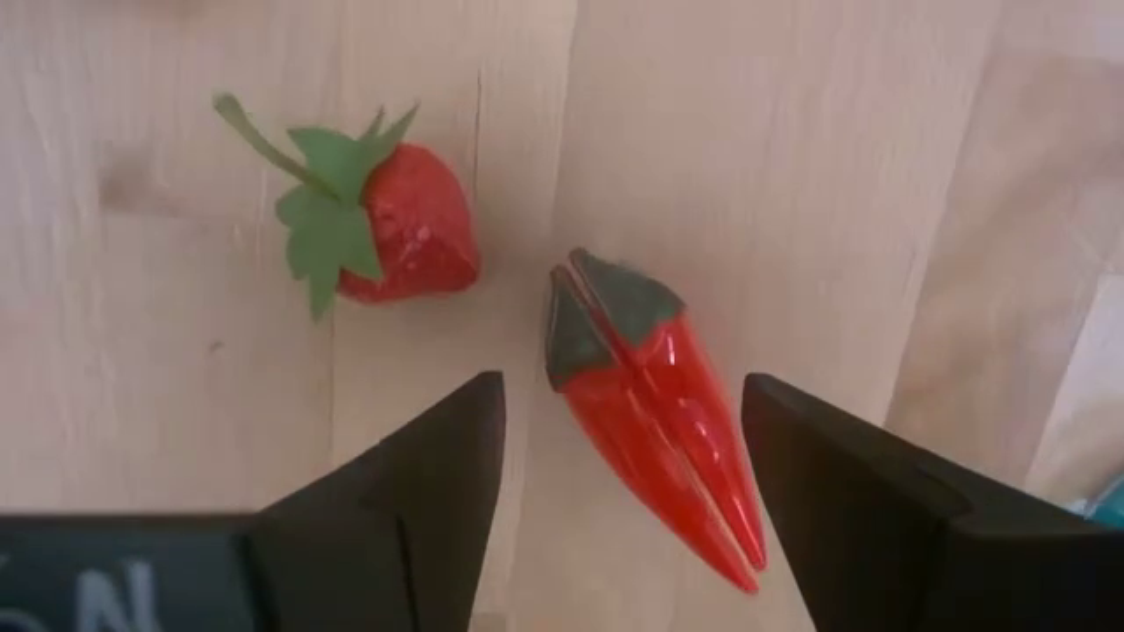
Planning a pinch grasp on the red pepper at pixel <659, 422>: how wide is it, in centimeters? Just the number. 2.8
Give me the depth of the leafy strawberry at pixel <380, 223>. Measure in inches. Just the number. 3.7
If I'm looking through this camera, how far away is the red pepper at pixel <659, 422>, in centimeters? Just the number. 11.2
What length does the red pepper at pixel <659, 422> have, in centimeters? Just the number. 7.7
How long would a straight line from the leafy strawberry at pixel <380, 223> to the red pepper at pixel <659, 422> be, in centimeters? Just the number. 6.4
